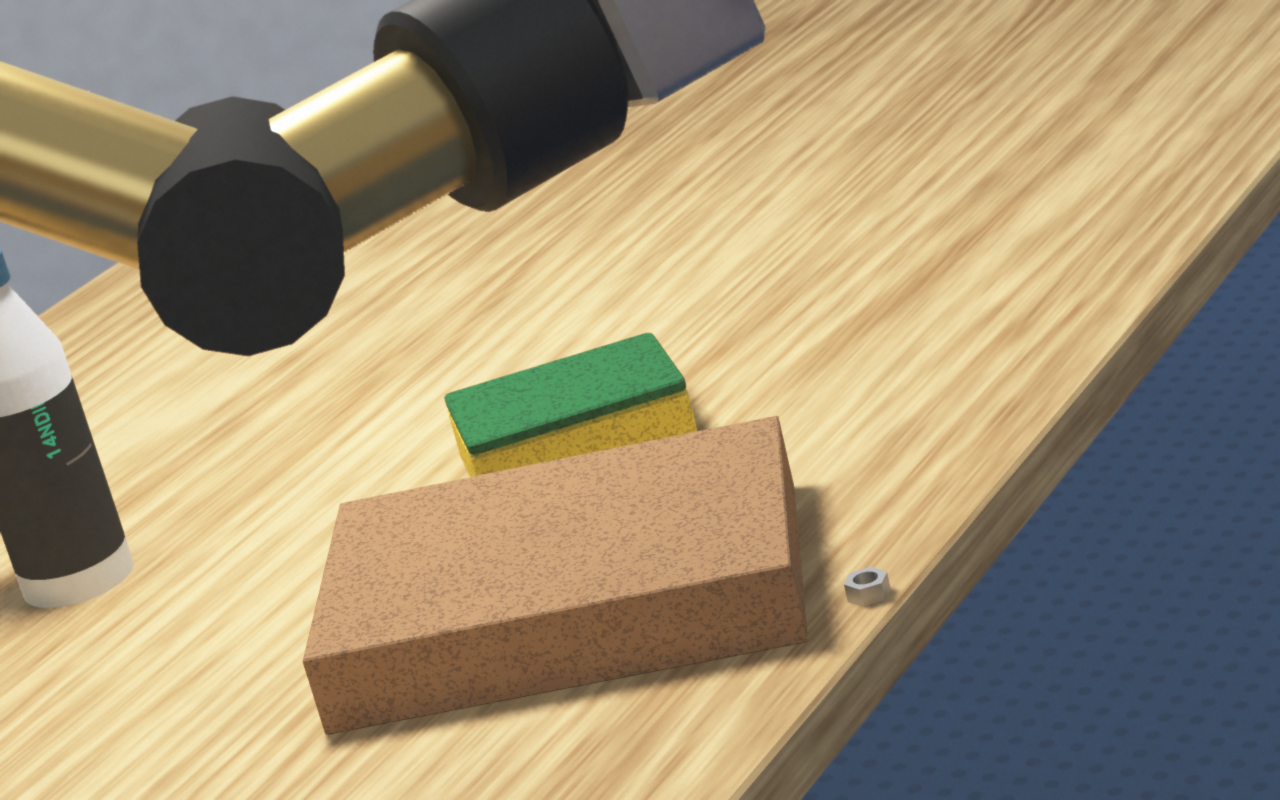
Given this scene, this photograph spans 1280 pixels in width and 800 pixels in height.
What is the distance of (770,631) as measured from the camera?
1152mm

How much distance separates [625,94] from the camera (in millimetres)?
880

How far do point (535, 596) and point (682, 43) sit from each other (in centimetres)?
34.4

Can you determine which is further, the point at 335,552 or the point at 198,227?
the point at 335,552

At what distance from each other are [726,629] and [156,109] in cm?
245.5

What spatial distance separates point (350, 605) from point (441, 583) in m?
0.039

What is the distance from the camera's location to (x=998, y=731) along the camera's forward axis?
282.7 cm

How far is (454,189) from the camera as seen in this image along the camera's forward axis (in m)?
0.882

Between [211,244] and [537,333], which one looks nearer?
[211,244]

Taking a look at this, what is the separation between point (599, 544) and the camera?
119.3 cm

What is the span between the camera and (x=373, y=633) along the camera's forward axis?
1.166 meters

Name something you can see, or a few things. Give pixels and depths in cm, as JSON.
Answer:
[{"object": "nut", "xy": [867, 586], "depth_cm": 116.7}]

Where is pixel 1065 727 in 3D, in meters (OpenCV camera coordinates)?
(0.413, 0.318, 2.807)

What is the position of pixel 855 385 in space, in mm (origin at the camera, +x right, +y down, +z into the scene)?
(102, -7, 1367)

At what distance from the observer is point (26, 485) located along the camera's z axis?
131.7cm

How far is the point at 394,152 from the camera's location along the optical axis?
33.59 inches

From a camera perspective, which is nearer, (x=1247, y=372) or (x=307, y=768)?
(x=307, y=768)

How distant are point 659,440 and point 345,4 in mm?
2306
